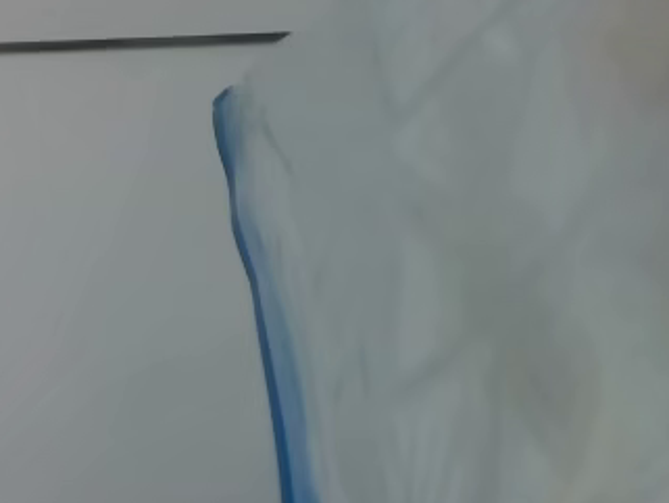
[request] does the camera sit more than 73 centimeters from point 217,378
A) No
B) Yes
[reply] B) Yes
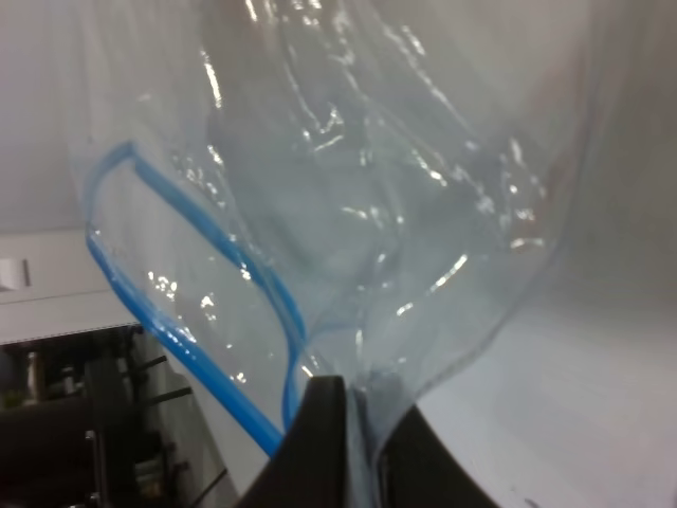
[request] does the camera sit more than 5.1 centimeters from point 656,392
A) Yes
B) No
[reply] A) Yes
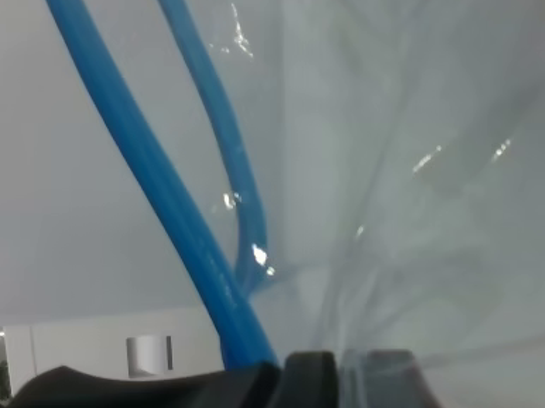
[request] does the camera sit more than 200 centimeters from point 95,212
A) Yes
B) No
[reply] B) No
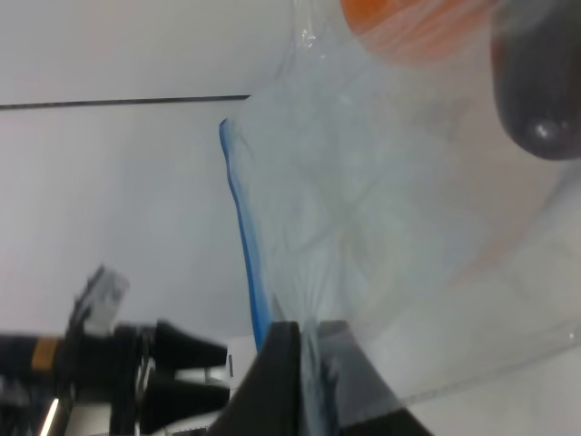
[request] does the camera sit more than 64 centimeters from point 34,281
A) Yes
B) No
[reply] A) Yes
